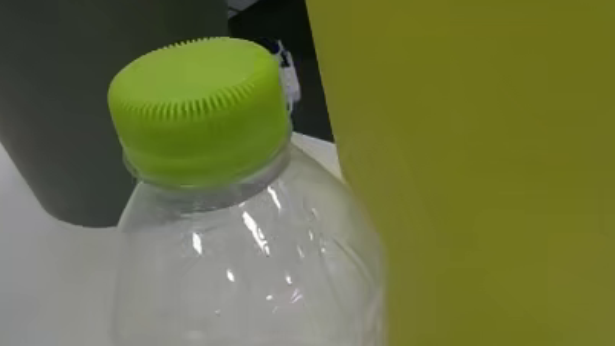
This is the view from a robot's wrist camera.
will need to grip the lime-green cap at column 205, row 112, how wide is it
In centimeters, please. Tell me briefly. 2.9 cm, roughly.
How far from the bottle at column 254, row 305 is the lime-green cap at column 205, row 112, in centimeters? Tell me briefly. Somewhere around 3.7 cm.
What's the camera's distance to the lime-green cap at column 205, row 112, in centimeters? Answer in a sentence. Its depth is about 9.8 cm.
